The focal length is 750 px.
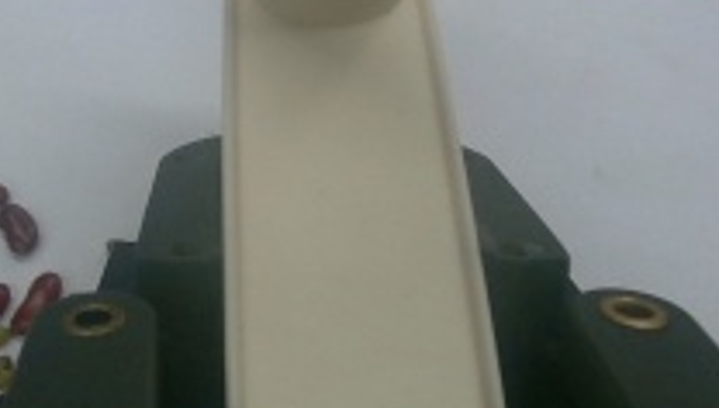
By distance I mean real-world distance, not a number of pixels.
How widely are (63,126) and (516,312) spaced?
163 mm

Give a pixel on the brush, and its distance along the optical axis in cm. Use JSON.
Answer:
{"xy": [337, 316], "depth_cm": 7.4}

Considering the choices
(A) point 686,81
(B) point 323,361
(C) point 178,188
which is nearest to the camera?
(B) point 323,361

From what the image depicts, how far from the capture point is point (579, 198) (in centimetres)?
21.9

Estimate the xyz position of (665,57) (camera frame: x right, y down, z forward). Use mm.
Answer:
(100, -49, 264)

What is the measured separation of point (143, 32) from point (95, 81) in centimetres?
2.6

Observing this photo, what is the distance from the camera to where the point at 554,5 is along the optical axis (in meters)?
0.275

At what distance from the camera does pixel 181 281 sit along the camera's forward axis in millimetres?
78

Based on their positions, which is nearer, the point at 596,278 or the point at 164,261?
the point at 164,261

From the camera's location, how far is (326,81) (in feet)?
0.290

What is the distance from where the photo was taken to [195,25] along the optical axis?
0.242m

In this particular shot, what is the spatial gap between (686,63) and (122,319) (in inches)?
9.38

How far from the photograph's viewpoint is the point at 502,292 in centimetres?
8.3

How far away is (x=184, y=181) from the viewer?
9.6 centimetres

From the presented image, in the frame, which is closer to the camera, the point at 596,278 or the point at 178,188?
the point at 178,188

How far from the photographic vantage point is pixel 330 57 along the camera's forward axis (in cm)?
9.0

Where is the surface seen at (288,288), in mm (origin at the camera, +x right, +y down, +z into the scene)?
(-7, 9, 75)

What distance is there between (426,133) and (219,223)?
0.026 meters
